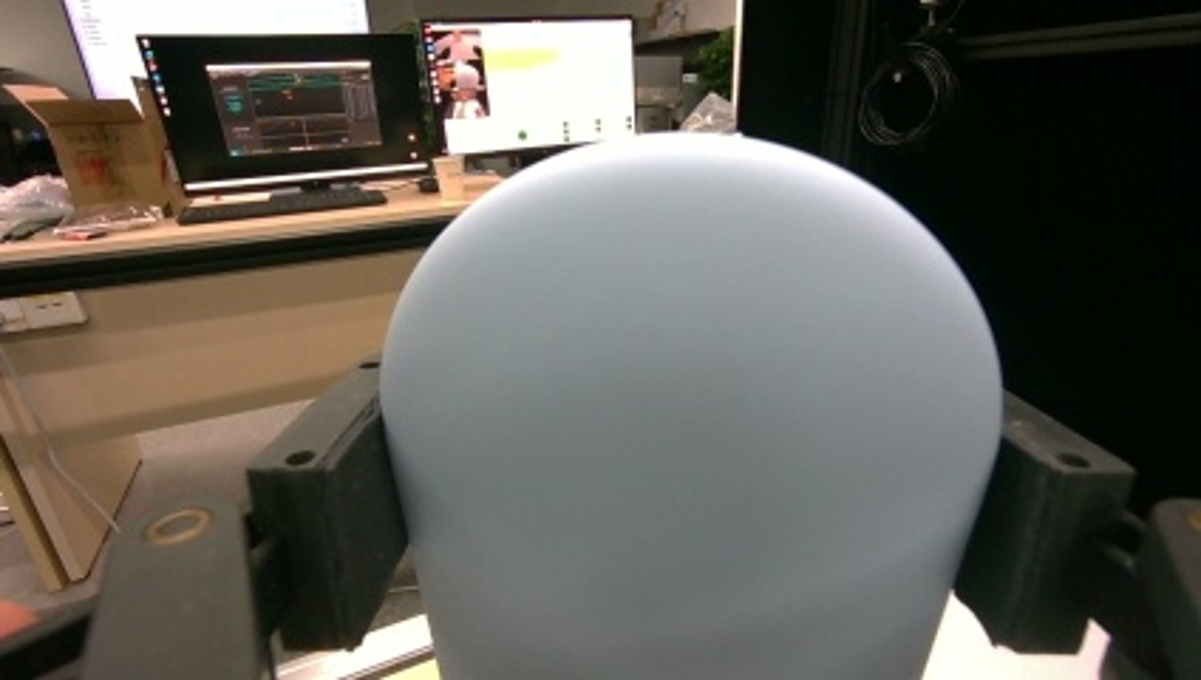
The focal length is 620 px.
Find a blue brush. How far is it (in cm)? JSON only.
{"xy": [686, 412], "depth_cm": 6.7}
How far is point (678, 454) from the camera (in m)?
0.067
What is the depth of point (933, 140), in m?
1.086
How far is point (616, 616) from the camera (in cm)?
7.1
